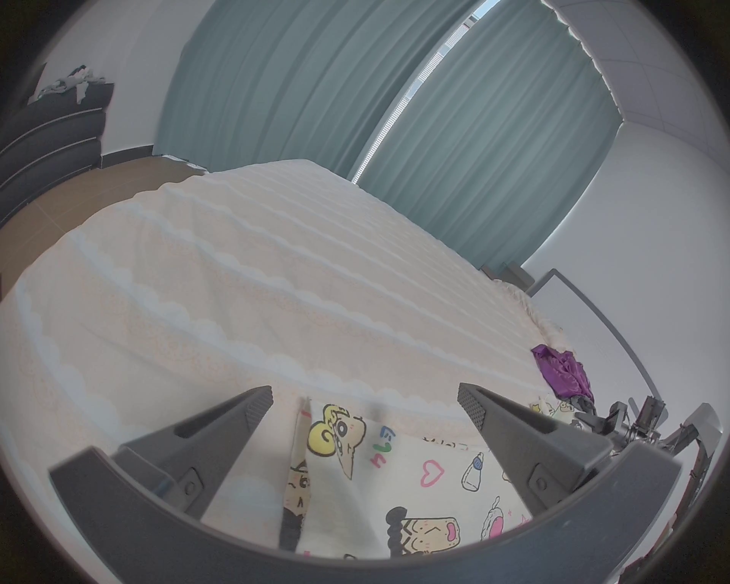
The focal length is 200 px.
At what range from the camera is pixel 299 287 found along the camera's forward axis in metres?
0.19

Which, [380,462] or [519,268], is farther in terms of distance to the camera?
[519,268]

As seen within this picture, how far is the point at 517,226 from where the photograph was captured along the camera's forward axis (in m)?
1.40

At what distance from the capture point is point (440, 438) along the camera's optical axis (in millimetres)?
136

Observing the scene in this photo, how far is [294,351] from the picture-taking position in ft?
0.44

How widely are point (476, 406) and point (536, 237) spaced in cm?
217.3

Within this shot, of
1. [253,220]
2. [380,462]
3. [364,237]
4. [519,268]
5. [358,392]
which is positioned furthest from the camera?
[519,268]

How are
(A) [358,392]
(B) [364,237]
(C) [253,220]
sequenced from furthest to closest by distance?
(B) [364,237] → (C) [253,220] → (A) [358,392]

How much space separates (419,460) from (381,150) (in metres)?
1.38

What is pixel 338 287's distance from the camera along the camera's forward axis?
0.728 ft

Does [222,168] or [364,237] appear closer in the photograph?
[364,237]

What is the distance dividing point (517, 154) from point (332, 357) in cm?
178.2

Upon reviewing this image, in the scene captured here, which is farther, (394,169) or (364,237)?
(394,169)

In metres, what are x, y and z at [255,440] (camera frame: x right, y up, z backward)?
(-0.057, -0.079, -0.080)

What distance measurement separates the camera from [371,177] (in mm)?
1166

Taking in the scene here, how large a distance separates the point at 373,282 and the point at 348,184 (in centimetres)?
73.2

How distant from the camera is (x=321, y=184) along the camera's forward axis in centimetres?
57.3

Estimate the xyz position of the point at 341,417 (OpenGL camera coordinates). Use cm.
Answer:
(-1.4, -8.0, -11.2)

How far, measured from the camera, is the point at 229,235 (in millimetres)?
183

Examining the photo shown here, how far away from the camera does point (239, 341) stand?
0.12 m

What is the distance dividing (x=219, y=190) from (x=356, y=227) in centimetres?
26.9

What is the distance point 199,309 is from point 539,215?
2.16 m

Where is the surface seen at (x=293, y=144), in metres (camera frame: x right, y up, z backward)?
(-0.449, 0.936, -1.036)
